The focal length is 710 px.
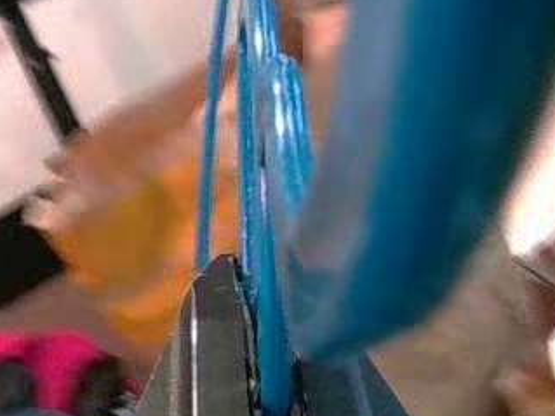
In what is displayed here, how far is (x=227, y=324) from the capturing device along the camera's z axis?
0.273 feet

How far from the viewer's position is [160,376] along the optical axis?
80mm

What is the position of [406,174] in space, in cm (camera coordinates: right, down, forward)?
(1.1, -0.3, 6.3)

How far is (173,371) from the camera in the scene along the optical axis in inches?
3.10

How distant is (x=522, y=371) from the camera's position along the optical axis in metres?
0.35

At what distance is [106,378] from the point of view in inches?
17.75

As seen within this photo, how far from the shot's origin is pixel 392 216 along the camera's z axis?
6.6cm

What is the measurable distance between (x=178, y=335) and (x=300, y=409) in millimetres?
23

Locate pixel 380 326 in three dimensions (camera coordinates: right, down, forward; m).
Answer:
(0.010, 0.012, 0.072)

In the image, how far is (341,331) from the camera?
73mm

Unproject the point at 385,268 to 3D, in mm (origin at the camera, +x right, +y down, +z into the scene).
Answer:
(10, 6, 68)

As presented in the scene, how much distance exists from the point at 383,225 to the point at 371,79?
0.045ft

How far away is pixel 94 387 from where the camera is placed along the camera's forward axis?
44.3 centimetres

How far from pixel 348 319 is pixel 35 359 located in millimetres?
475

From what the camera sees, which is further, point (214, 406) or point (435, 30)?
point (214, 406)

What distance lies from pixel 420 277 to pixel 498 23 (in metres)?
0.03

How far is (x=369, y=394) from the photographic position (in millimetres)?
82

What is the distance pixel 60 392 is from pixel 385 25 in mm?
444
